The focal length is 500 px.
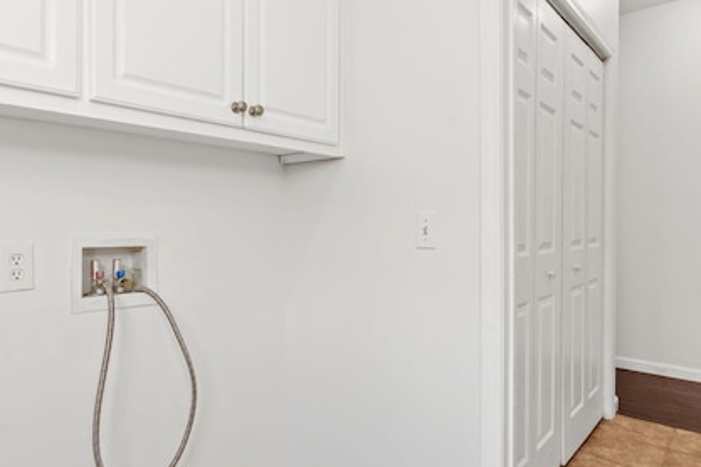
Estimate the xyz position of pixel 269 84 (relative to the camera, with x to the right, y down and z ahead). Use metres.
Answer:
(-0.24, -0.44, 1.44)

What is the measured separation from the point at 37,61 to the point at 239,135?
0.52m

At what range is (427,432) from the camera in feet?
5.06

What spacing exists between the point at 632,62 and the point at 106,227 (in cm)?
370

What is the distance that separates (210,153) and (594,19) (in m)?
1.97

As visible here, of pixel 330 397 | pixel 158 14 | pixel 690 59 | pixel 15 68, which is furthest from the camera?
pixel 690 59

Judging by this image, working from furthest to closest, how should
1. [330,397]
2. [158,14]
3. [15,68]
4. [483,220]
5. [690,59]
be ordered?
[690,59] > [330,397] > [483,220] > [158,14] > [15,68]

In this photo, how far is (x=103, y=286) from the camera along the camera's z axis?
4.43 ft

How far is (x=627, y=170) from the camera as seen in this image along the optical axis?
145 inches

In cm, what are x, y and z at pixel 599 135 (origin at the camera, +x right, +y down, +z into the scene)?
(130, -52, 269)

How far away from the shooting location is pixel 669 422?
109 inches

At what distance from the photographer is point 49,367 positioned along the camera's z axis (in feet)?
4.13

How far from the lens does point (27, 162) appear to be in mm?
1199

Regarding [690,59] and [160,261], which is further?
[690,59]

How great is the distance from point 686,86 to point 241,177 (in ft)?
10.6

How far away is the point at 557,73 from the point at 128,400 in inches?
78.7

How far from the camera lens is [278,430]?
1.90m

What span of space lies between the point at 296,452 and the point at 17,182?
4.42 feet

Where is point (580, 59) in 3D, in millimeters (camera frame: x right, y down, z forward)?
(1071, -817, 2380)

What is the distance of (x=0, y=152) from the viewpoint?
1.15 m

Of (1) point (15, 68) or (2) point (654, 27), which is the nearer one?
(1) point (15, 68)

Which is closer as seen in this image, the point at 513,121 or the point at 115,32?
the point at 115,32

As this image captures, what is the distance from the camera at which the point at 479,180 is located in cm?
140
